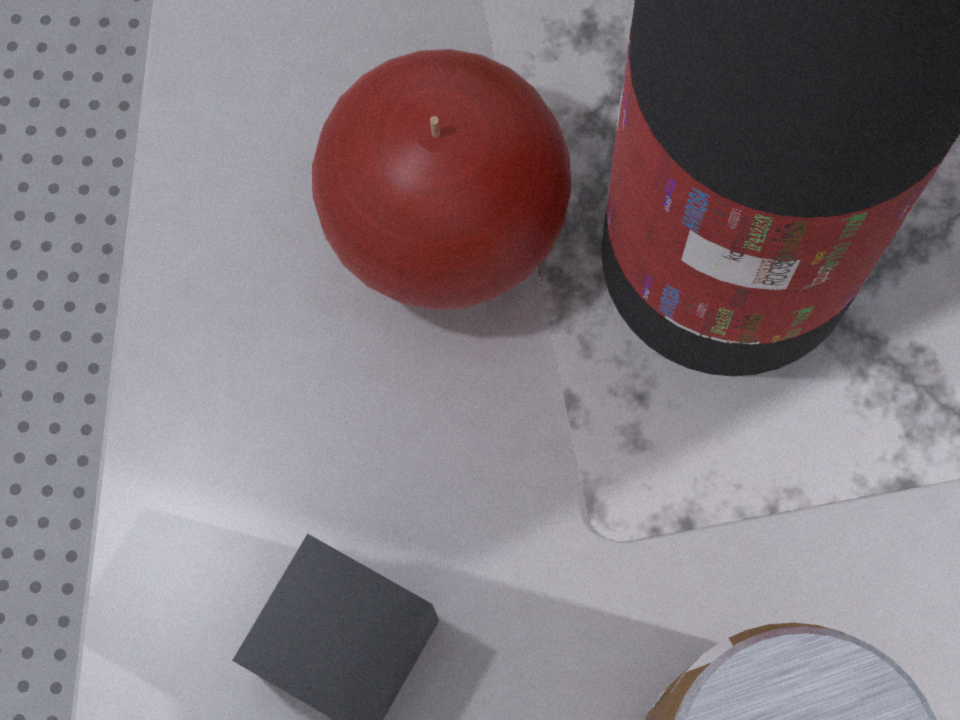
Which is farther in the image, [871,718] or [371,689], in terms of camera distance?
[371,689]

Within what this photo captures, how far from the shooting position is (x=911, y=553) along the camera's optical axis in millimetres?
551

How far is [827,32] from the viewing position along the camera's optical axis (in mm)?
333

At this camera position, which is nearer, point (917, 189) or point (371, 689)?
point (917, 189)

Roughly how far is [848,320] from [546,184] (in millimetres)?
122

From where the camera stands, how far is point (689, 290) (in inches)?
19.41

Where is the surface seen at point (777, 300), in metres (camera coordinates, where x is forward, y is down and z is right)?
(0.482, -0.017, 0.085)

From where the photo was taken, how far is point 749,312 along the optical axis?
495mm

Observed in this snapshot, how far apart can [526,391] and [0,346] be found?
0.770m

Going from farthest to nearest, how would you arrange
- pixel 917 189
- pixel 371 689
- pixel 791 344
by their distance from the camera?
pixel 791 344 → pixel 371 689 → pixel 917 189

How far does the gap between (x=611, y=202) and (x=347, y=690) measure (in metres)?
0.168

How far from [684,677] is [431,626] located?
0.361ft

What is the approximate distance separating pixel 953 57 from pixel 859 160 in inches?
1.80

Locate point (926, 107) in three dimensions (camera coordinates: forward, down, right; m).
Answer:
(0.357, -0.054, 0.095)

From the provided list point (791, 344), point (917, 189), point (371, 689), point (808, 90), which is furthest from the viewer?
point (791, 344)

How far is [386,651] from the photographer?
50.3cm

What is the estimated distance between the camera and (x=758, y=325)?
0.506 m

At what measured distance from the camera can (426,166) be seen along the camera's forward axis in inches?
19.93

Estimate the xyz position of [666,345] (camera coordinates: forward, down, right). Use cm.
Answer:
(55.5, -0.5, 6.1)

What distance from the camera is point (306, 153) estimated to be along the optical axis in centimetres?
59.3

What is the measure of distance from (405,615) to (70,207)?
2.754 ft

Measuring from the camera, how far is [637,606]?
54.8 cm
